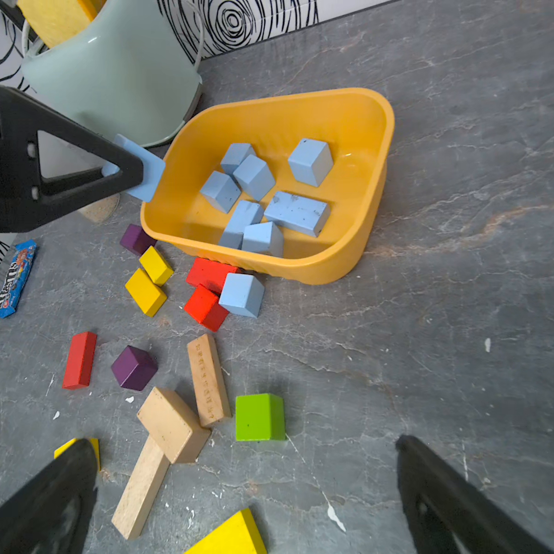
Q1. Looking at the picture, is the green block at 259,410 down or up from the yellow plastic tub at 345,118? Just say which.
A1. down

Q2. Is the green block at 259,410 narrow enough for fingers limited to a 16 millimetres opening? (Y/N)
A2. N.

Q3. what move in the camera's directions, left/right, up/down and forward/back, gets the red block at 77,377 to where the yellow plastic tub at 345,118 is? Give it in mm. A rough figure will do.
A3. 287 right / 246 up / 75 back

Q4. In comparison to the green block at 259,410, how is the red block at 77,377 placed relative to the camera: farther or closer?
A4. farther

